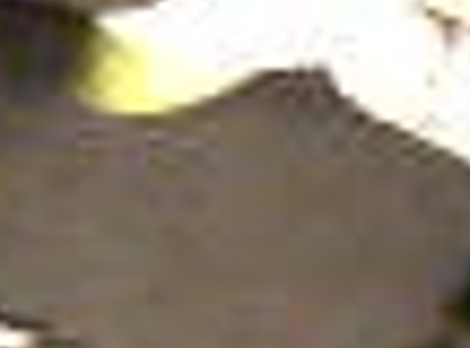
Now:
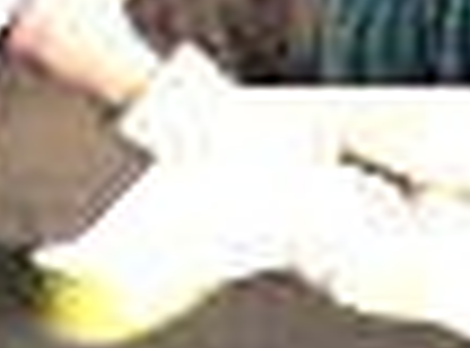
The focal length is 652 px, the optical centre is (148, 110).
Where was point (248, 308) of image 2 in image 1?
[279, 116]
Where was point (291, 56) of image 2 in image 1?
out of view
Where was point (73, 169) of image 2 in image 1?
out of view
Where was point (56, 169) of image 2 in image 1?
out of view
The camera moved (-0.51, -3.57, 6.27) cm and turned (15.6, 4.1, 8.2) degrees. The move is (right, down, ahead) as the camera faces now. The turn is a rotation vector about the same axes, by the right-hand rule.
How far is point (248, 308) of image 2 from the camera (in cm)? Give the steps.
Same point in image 1: (279, 116)
Lens distortion: too large to triangulate
Estimated depth ~ 144.5 cm
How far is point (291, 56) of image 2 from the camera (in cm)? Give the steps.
Same point in image 1: out of view, so can't triangulate
Estimated depth ~ 58.8 cm
